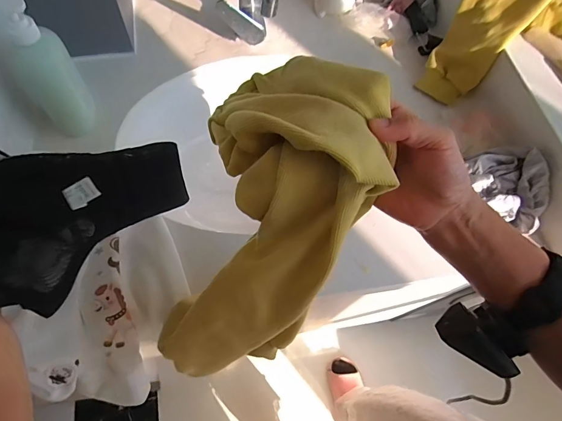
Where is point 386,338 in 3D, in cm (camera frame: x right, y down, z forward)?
(33.8, 41.7, 120.5)

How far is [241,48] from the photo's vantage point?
69.1cm

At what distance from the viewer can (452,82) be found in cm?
65.6

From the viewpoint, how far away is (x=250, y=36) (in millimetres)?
631

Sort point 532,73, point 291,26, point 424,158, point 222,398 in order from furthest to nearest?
point 222,398, point 291,26, point 532,73, point 424,158

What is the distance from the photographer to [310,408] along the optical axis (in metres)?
1.164

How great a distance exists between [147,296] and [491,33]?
66.6 centimetres

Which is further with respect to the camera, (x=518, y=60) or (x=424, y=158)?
(x=518, y=60)

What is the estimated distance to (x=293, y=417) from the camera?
1154 millimetres

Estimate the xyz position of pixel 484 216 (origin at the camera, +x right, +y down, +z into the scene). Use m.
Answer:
(0.160, 0.005, 0.299)

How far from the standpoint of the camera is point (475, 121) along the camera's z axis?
0.593 metres

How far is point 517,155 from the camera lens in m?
0.565

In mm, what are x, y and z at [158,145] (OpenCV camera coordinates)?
(-90, -48, 259)

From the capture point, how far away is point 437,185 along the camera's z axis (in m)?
0.290

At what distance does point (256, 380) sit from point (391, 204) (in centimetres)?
105.6

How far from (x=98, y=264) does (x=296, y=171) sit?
0.319m

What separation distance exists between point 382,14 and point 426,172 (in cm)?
56.6

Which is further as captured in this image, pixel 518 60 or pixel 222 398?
pixel 222 398

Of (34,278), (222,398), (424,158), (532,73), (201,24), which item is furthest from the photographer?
(222,398)

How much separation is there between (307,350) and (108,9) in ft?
3.633

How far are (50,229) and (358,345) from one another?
115.5 cm

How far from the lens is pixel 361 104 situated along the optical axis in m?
0.281

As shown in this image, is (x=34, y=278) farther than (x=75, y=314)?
No
